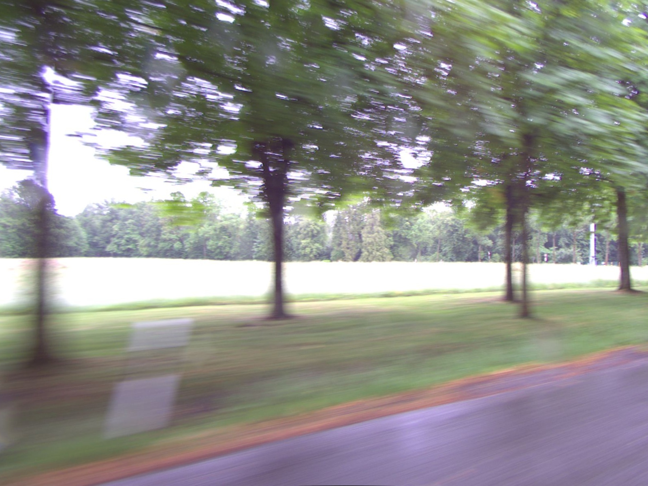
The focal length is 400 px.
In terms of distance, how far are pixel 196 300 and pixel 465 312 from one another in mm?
10529

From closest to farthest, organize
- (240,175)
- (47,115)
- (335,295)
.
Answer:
(47,115) → (240,175) → (335,295)

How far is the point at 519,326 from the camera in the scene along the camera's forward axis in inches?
349

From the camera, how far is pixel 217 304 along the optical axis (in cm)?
1555

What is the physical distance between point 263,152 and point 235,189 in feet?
17.4

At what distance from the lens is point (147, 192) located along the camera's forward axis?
13408 mm

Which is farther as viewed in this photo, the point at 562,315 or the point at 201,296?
the point at 201,296

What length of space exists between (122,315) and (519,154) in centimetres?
1315

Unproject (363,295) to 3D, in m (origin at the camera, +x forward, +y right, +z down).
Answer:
(19.24, 1.92, 2.47)

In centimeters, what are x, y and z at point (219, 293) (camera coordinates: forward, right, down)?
(1723, -442, 208)

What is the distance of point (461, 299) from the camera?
635 inches

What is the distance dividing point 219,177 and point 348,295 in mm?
8405

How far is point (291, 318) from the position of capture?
36.1 ft

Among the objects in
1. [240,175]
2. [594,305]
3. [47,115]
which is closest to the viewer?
[47,115]

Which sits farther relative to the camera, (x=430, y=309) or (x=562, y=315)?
(x=430, y=309)

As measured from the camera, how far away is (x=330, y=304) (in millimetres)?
15385

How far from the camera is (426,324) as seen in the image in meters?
9.07

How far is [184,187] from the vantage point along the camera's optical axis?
45.9ft

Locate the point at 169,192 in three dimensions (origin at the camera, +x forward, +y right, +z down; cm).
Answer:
(1375, -516, -161)

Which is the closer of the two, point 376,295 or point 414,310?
point 414,310

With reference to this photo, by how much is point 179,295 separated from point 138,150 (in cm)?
684

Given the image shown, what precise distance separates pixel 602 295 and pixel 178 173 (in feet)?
60.6

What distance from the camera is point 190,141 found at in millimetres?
9394
